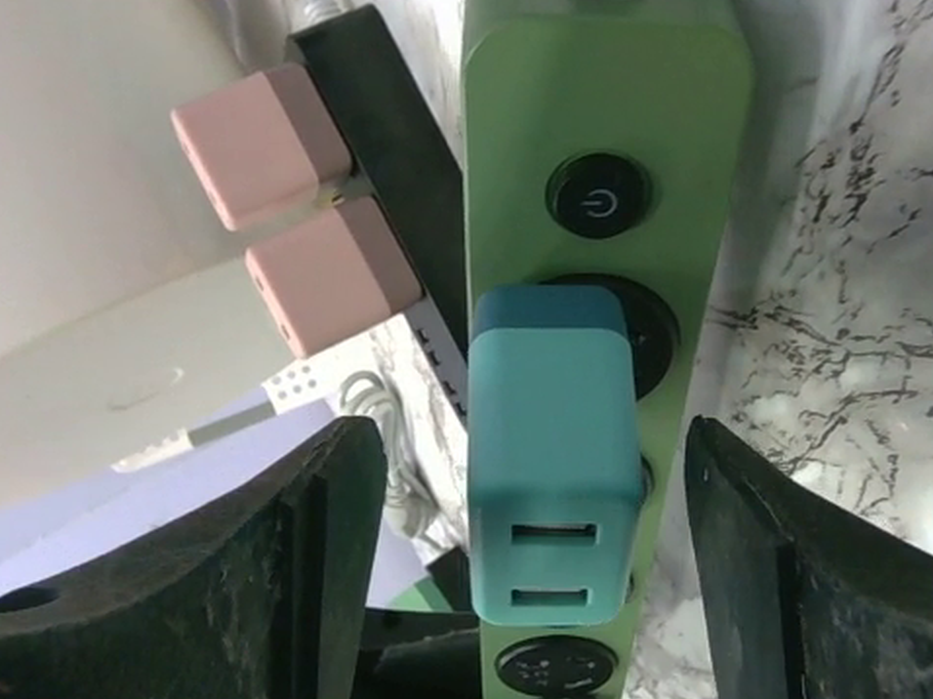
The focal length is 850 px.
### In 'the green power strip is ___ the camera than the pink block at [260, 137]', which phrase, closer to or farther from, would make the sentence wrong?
farther from

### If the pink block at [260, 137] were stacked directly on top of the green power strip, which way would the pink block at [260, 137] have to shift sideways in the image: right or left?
right

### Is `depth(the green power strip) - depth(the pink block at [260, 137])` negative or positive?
negative

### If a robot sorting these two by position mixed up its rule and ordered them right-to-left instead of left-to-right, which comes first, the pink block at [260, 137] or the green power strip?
the green power strip

